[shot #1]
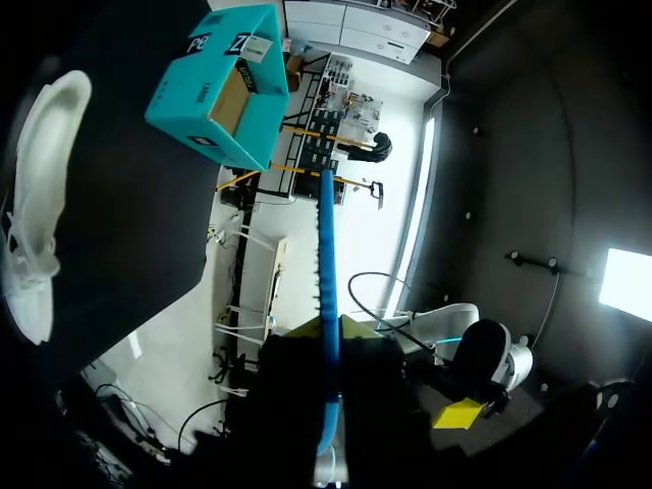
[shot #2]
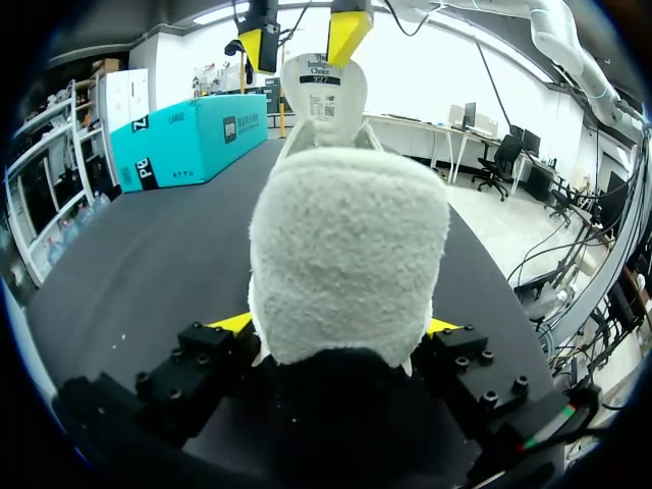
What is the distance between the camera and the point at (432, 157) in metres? 2.94 m
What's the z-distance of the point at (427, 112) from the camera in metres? 2.52 m
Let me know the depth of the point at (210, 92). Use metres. 2.31 m
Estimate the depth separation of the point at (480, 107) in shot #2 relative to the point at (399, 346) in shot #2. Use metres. 2.25 m
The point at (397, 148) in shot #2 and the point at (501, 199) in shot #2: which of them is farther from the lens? The point at (397, 148) in shot #2
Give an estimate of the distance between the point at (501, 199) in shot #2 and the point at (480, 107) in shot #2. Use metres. 1.55 m
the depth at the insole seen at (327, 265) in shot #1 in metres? 0.09 m
